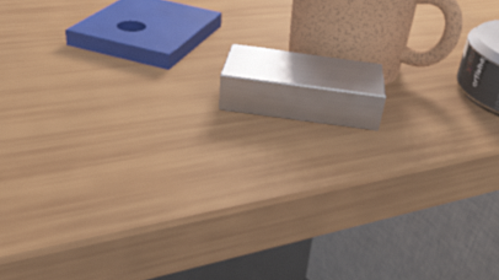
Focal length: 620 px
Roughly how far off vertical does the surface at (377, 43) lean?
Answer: approximately 1°
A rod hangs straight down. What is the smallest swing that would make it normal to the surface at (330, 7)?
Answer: approximately 90°
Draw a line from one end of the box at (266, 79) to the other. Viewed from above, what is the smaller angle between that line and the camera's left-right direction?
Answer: approximately 7°
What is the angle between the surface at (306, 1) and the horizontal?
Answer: approximately 89°
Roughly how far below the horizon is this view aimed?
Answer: approximately 31°
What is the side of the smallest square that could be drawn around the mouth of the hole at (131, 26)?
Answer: approximately 2 cm
